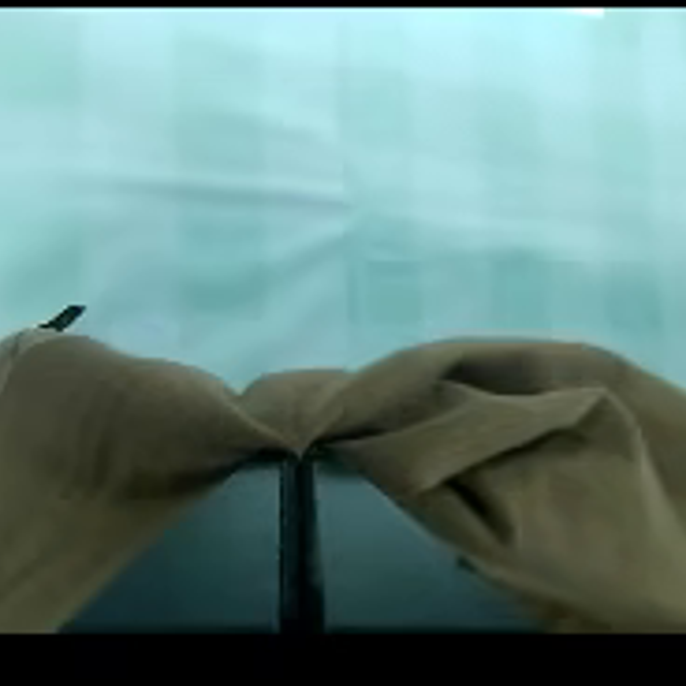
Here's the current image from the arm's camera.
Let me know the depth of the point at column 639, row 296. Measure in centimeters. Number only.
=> 48.6
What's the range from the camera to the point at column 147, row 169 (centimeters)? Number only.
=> 36.9
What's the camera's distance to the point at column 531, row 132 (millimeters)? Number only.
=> 468
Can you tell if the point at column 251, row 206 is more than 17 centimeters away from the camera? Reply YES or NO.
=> YES
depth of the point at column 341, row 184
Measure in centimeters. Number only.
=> 41.1
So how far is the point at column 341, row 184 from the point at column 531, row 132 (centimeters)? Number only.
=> 12.0
